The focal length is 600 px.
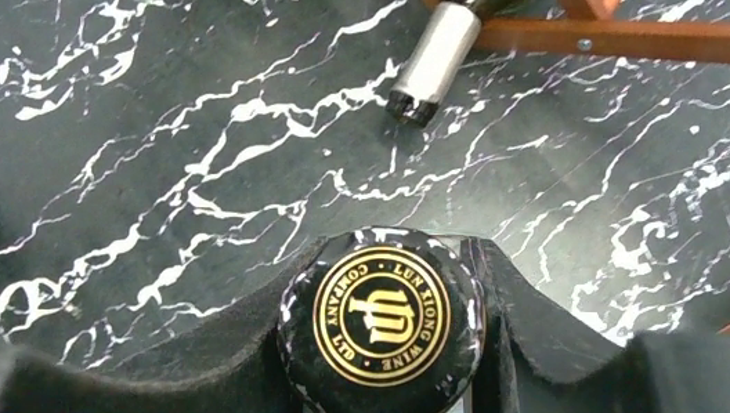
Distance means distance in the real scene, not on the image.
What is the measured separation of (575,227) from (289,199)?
179mm

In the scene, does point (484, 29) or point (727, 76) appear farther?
point (727, 76)

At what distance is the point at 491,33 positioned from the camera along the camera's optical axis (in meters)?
0.346

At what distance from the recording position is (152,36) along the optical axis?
1.321 ft

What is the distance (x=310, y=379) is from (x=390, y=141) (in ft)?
0.986

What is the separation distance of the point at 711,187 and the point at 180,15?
36.7 centimetres

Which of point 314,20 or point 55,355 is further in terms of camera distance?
point 314,20

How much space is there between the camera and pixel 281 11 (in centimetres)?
40.4

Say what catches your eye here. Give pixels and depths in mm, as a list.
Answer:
- wine bottle (383, 329): 89 mm
- green bottle (434, 58): 328 mm

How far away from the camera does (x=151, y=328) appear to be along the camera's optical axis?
362mm

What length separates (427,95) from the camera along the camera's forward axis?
1.072ft

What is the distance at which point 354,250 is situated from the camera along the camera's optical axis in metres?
0.092

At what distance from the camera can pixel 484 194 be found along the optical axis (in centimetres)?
37.2

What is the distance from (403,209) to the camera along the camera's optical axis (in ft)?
1.220

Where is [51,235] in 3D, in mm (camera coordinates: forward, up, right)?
(376, -17, -183)

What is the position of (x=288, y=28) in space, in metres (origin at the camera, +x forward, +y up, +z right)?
(0.401, 0.118, -0.050)

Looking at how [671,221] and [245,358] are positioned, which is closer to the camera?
[245,358]

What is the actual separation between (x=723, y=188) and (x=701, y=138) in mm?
36
